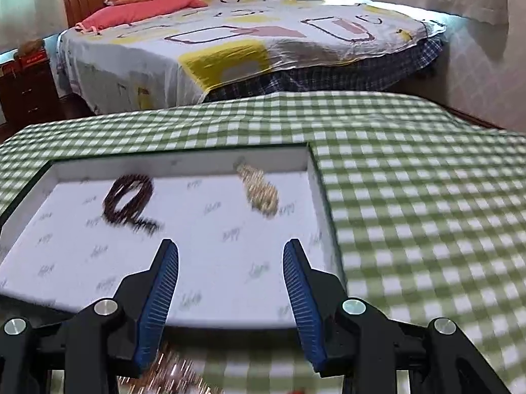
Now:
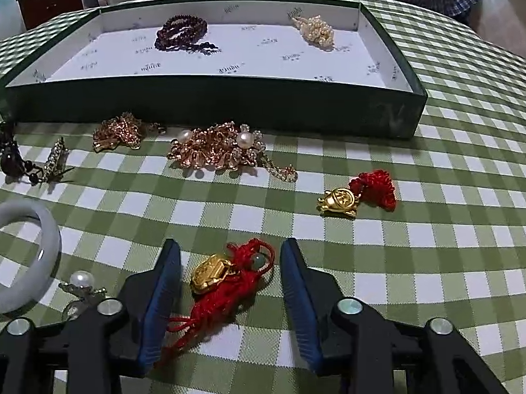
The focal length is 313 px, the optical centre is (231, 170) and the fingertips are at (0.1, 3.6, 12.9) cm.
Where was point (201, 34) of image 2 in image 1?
[146, 200]
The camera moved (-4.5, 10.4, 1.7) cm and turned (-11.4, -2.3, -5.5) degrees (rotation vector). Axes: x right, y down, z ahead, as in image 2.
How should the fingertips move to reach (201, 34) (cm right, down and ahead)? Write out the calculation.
Match in image 1: (146, 200)
Lens distortion: too large to triangulate
Depth ≈ 30.8 cm
Right of the camera ≈ -3.2 cm
Down from the camera ≈ -14.4 cm
From the fingertips = (right, down, depth) - fingertips = (-3.2, -14.4, 30.8) - (0.1, 3.6, 12.9) = (-3.3, -18.0, 17.9) cm
Between the fingers? no
